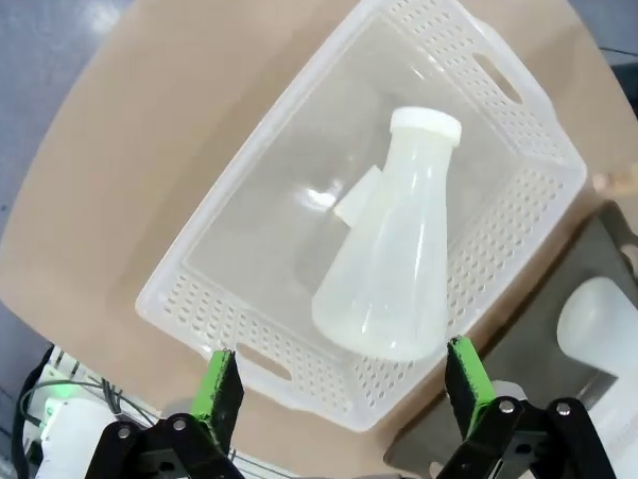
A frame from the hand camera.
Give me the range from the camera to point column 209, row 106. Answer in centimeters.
27.0cm
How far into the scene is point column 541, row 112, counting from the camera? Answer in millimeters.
230mm
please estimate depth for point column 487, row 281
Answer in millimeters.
286mm
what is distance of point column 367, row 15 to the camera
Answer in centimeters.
20.6cm
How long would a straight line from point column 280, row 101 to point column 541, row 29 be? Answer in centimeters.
27.1cm
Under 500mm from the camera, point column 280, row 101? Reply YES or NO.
YES
